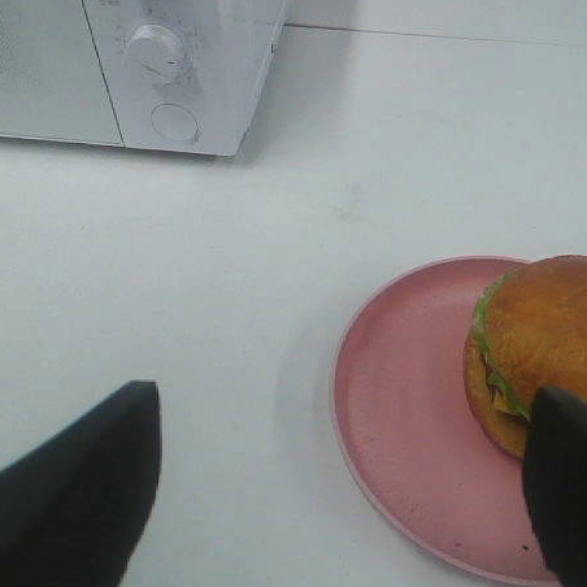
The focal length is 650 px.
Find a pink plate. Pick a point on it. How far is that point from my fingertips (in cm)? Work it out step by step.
Where the fingertips would meet: at (351, 429), depth ≈ 12.0 cm
Pink plate: at (400, 401), depth ≈ 39.6 cm
Forward = object depth - fingertip depth = 39.6 - 12.0 = 27.6 cm
Right of the fingertips ≈ 3.1 cm
Down from the fingertips ≈ 5.5 cm
Distance = sqrt(forward^2 + right^2 + down^2) = sqrt(27.6^2 + 3.1^2 + 5.5^2) = 28.3 cm
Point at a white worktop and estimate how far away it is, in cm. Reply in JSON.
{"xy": [194, 274], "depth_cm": 45.9}
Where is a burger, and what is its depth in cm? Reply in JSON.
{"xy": [579, 352], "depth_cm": 30.6}
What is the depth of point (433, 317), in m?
0.436
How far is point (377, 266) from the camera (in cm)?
46.9
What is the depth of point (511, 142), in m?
0.566
